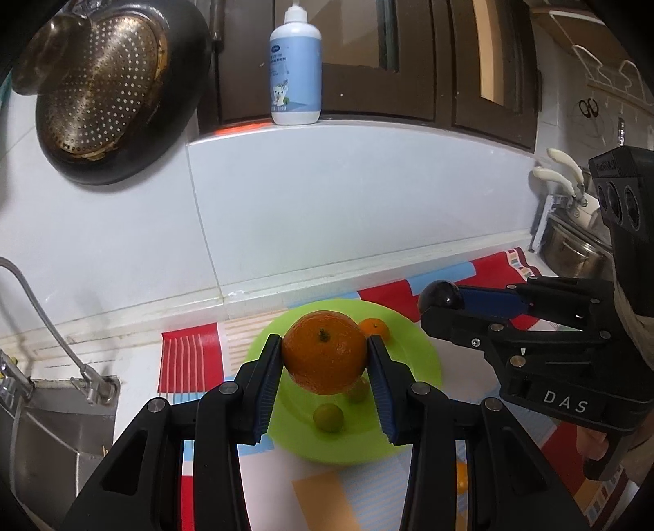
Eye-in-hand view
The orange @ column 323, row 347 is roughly 36 mm across.
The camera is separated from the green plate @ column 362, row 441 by 193 mm.
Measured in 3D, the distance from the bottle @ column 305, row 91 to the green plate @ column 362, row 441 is 358 mm.
